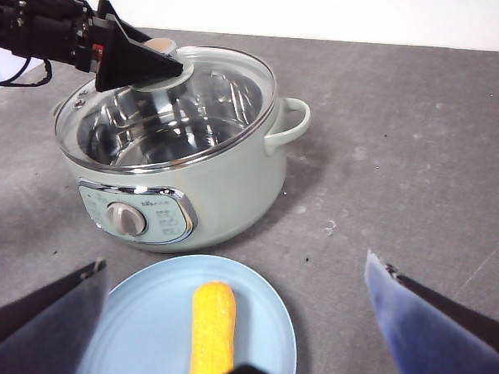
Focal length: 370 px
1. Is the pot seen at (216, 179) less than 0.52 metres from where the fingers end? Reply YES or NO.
YES
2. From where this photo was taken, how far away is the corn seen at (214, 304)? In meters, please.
0.337
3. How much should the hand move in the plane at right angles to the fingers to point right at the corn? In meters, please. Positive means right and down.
-0.023, 0.139
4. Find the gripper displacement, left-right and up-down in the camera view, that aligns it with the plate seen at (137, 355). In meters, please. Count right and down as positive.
-0.094, 0.187
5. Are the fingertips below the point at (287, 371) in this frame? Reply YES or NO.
NO
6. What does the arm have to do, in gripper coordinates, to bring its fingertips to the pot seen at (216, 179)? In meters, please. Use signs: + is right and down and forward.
-0.022, 0.037, 0.212
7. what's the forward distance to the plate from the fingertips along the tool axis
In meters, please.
0.153
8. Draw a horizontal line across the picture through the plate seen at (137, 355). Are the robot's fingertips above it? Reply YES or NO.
YES
